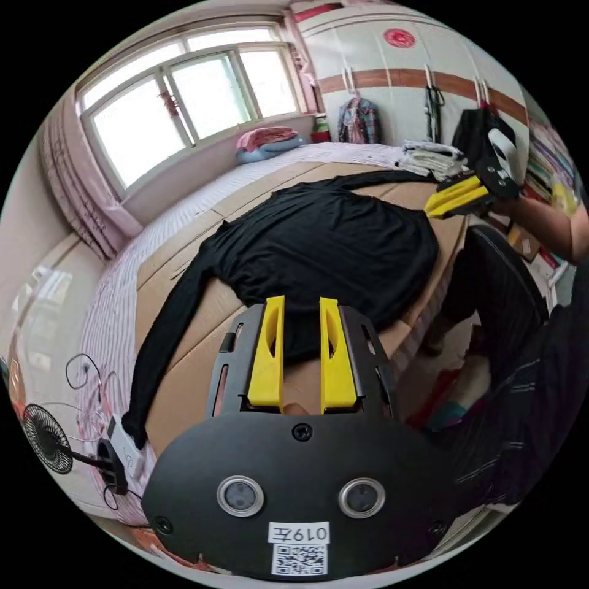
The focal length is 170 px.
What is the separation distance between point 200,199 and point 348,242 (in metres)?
1.720

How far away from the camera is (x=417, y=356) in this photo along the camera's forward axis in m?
0.928

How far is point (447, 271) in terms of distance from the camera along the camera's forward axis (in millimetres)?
408

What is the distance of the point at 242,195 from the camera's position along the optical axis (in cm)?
100.4

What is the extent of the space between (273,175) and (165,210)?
5.999ft

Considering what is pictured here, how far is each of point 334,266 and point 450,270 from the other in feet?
1.329

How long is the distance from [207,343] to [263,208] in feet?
2.157

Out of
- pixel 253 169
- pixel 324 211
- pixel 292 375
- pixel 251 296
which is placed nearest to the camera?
pixel 292 375

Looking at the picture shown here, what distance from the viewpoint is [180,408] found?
11.95 inches

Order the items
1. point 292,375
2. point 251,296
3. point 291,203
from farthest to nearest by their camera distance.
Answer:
point 291,203 > point 251,296 > point 292,375

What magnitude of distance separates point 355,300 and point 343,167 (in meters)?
1.026

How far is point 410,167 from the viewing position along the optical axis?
0.756 metres

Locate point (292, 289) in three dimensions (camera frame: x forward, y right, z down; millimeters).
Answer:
(420, -11, -23)

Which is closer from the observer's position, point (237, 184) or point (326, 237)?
point (326, 237)

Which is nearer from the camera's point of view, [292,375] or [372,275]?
[292,375]

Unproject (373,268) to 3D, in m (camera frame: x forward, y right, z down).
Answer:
(0.400, 0.189, -0.074)

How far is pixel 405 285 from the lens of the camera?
348 mm

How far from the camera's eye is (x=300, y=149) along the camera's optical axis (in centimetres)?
175.6

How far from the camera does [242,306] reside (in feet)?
1.417

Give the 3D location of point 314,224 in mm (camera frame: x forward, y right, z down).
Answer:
(560, 60, -252)

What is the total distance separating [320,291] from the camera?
0.398 metres

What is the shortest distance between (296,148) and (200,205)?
5.237 ft
